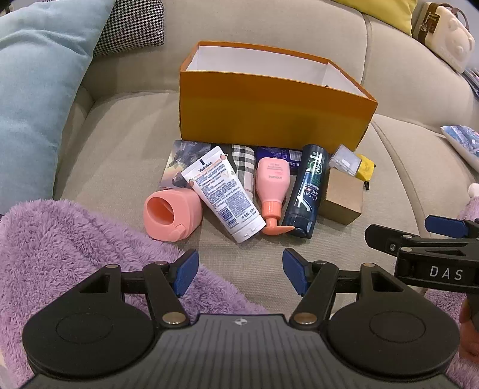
**Question:** So which one is bigger in real life, the orange-rimmed box seen at [243, 93] or the Vaseline tube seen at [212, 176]?
**Answer:** the orange-rimmed box

**Question:** Which vertical direction in the frame gets the Vaseline tube over to the orange-rimmed box seen at [243, 93]?
**Answer:** up

**Question:** If the orange-rimmed box seen at [243, 93] were slid to the pink cup, which way would it move in the image, down or up?
**Answer:** down

